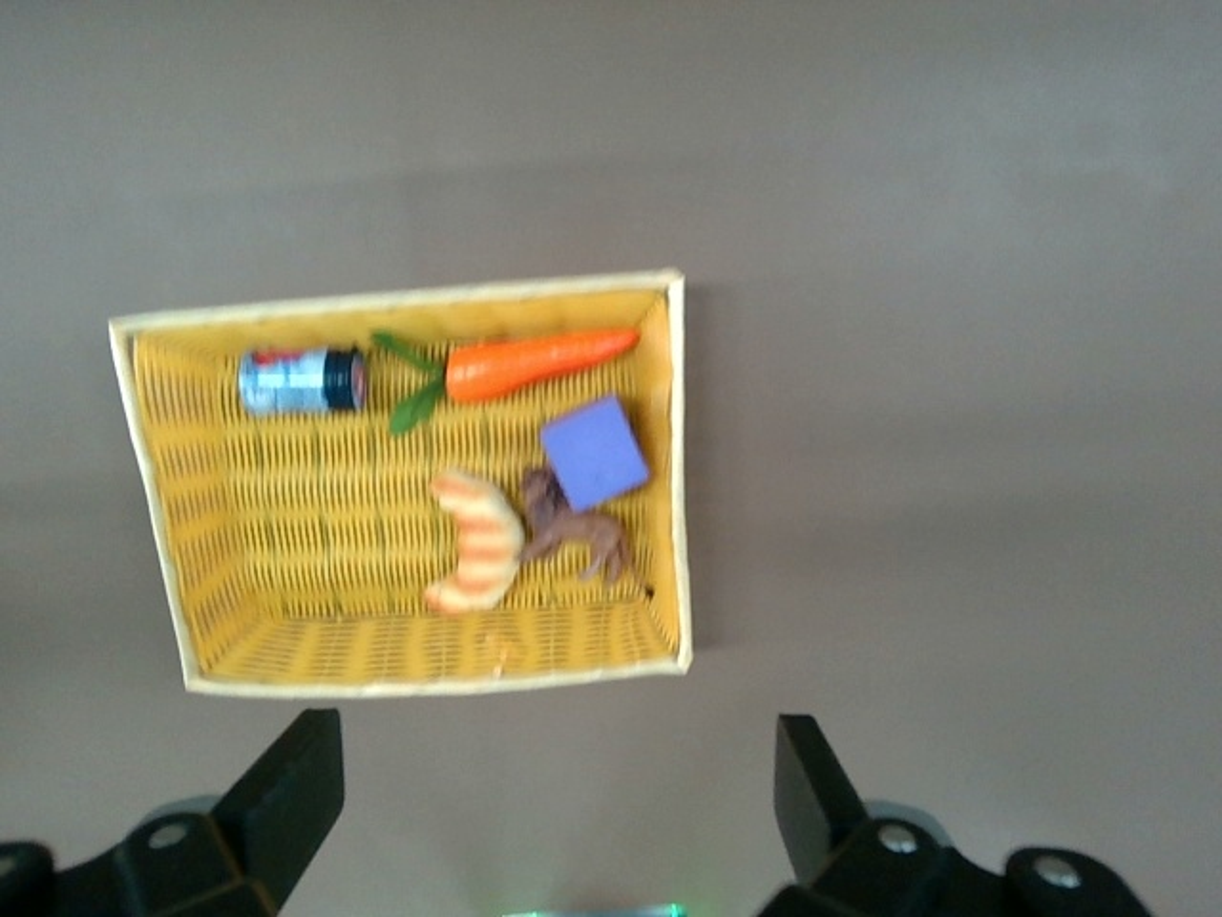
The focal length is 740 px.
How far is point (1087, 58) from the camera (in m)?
0.522
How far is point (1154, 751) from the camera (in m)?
0.636
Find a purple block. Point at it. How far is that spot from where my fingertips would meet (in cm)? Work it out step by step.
Where the fingertips would meet: at (566, 730), depth ~ 16.4 cm
Purple block: at (592, 447), depth ~ 52.0 cm
Ahead = object depth - fingertip depth = 52.0 - 16.4 = 35.6 cm
Right of the fingertips ~ -0.5 cm
Down from the fingertips ~ -6.9 cm
Straight-line distance = sqrt(ahead**2 + right**2 + down**2) = sqrt(35.6**2 + (-0.5)**2 + (-6.9)**2) = 36.3 cm
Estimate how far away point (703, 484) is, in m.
0.585
